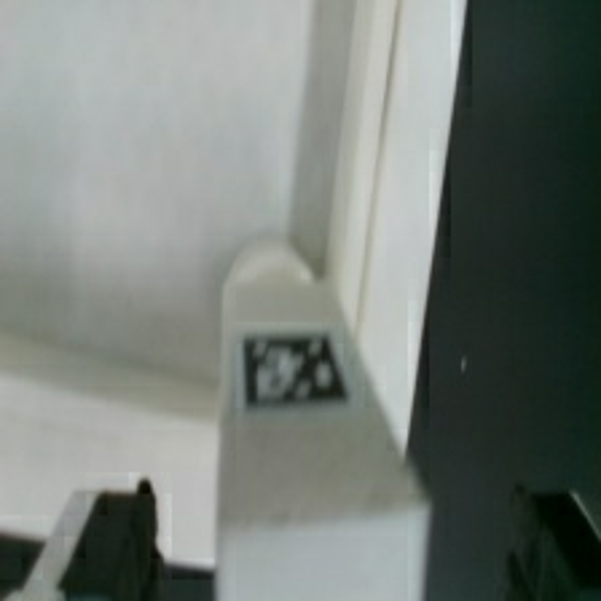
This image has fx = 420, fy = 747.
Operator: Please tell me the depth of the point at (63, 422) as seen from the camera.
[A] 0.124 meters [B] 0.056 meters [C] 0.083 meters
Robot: A
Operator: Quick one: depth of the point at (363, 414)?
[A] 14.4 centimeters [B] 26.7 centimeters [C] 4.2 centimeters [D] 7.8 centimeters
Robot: D
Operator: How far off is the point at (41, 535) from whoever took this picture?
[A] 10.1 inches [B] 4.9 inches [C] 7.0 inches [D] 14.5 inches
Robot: B
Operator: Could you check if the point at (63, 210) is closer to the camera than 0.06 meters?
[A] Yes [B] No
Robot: B
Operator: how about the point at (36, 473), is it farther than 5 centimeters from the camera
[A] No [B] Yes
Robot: B
